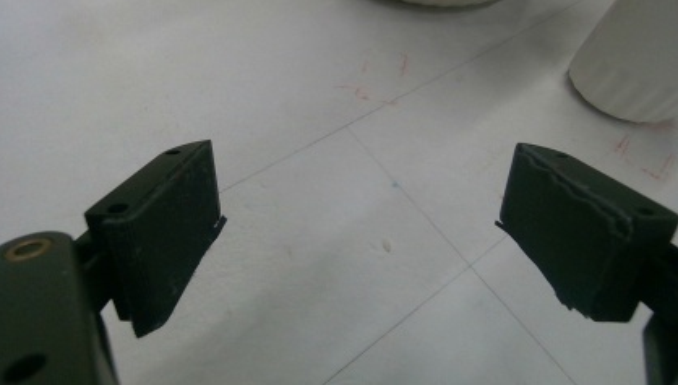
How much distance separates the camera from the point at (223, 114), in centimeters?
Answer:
18.7 centimeters from the camera.
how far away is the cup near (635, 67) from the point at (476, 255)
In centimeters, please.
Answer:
12.4 centimeters or so.
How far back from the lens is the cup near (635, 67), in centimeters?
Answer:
Close to 17.2 centimeters.
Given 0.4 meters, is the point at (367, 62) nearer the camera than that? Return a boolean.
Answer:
True
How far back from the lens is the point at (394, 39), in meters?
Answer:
Its depth is about 0.224 meters.
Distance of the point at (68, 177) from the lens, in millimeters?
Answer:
The camera is 162 millimeters from the point at (68, 177).
